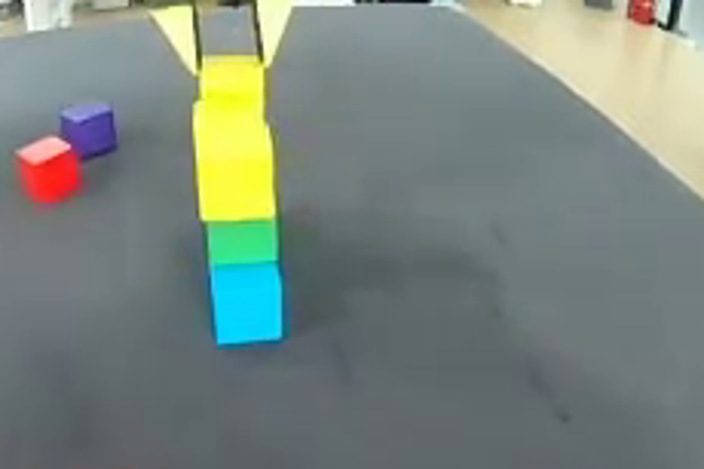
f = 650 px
(1) Suppose a tracker confused the two and placed the purple cube near (90, 130) at the blue cube near (246, 286)'s location. In the image, is its error toward the left or right?
[A] right [B] left
Solution: A
(2) If the camera focused exactly on the purple cube near (90, 130), would the blue cube near (246, 286) be blurred because it lies behind the focus or in front of the focus?
[A] behind the focus [B] in front of the focus
Solution: B
(3) Which of the purple cube near (90, 130) or the yellow cube near (231, 139) could be slid left, as the camera sees it, without getting any closer to the other?
[A] the yellow cube [B] the purple cube
Solution: B
